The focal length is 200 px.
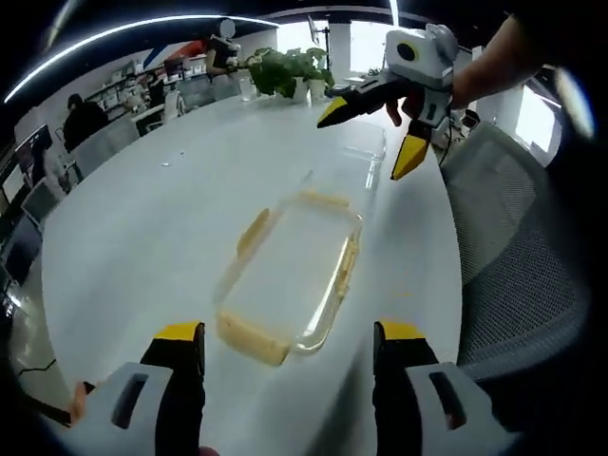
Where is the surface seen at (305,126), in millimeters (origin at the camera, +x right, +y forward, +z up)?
(18, 509, 286)

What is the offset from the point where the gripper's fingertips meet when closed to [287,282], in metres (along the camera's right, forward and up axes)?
(-0.009, 0.067, -0.001)

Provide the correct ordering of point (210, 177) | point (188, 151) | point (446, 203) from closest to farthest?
point (446, 203), point (210, 177), point (188, 151)

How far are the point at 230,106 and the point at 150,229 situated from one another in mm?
864

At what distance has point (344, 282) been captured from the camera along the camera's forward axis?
190 mm

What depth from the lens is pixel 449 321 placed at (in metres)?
0.146

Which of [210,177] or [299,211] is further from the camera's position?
[210,177]

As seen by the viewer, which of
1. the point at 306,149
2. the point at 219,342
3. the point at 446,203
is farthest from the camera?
the point at 306,149

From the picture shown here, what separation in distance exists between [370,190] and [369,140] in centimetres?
23.3

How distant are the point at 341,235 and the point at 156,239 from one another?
0.826 feet

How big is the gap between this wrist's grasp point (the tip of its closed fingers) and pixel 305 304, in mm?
54

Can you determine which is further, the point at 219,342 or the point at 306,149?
the point at 306,149

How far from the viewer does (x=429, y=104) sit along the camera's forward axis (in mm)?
148

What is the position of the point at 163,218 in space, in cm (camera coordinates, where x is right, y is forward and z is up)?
(-21.1, 26.4, 1.7)

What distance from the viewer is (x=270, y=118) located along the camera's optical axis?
0.593 m

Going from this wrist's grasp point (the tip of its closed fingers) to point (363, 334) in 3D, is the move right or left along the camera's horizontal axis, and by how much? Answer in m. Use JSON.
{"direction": "right", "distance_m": 0.059}

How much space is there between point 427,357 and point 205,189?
349mm

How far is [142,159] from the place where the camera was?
47.0 centimetres

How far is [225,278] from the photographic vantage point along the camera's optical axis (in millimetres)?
195

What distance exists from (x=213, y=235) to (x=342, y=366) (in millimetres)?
205

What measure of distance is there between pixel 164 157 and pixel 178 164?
0.116 metres

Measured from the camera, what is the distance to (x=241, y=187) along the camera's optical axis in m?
0.306

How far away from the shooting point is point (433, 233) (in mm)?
229

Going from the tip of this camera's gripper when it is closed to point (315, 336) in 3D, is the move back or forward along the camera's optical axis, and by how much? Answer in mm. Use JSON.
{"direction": "forward", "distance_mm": 29}

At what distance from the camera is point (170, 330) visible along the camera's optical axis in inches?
3.22

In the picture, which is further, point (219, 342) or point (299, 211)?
point (299, 211)

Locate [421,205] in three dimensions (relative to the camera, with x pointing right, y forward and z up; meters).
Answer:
(0.190, 0.269, 0.037)
